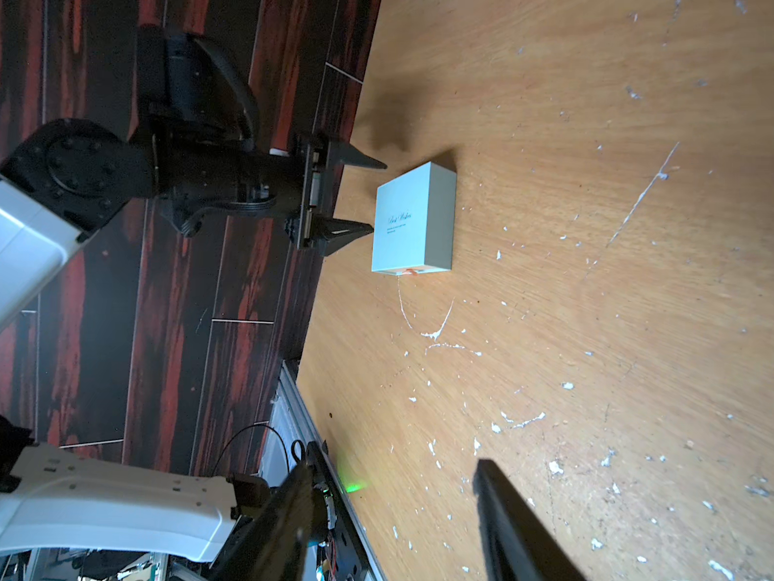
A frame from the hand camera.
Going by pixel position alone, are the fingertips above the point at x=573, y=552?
Yes.

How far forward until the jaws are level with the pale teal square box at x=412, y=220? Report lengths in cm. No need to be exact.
Around 25 cm.

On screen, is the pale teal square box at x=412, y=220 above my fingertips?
Yes.

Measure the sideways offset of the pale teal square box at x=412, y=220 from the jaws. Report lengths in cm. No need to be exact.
Right 3 cm.

